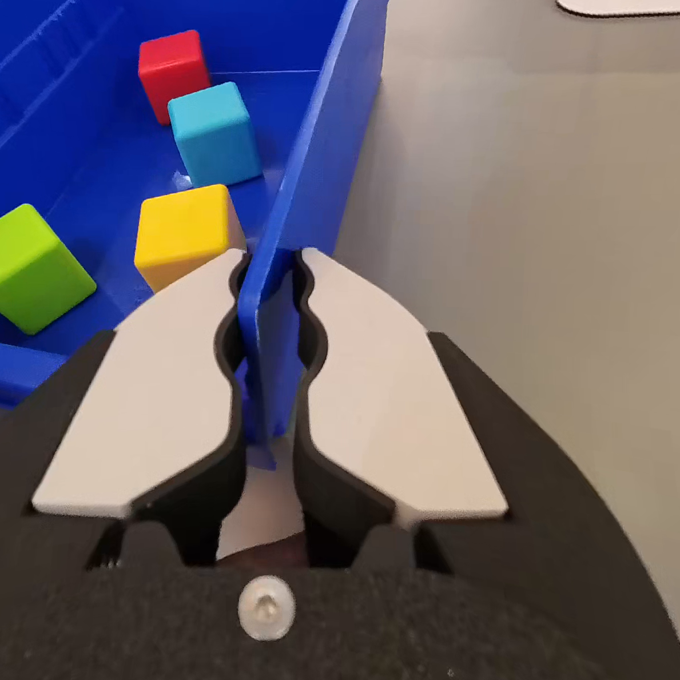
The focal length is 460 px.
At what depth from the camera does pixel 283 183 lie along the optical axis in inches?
4.86

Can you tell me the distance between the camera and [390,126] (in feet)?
0.92

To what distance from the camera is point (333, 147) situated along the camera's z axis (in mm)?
165

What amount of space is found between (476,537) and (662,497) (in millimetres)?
136

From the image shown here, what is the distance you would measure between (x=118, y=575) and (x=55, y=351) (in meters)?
0.20

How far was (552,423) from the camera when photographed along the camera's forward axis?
185 mm

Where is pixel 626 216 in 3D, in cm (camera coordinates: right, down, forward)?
(12.9, -6.0, 23.0)

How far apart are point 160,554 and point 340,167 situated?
0.17 m

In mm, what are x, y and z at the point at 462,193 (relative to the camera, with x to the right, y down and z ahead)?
(61, -79, 246)

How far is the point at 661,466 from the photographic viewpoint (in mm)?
176

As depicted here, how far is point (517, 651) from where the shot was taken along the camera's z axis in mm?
53

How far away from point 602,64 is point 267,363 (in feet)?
0.98

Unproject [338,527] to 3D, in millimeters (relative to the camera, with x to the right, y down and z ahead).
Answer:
(-1, 29, 77)

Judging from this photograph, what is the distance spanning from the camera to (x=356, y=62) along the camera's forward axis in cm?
18.3

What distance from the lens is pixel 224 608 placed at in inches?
2.03

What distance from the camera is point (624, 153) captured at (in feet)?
0.82
